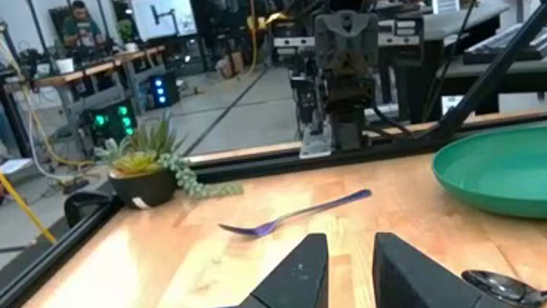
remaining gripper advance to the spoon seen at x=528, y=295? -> about 0.222 m
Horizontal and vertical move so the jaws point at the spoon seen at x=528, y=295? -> right 0.162 m and down 0.156 m
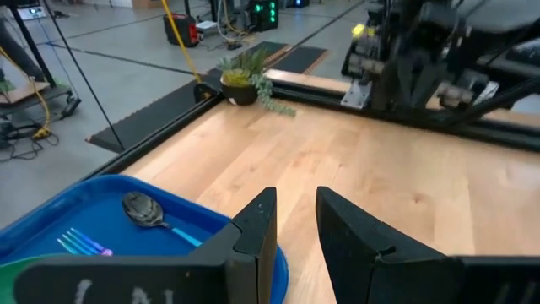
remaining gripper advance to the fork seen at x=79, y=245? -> about 0.183 m
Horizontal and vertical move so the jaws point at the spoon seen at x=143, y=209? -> left 0.189 m and down 0.145 m
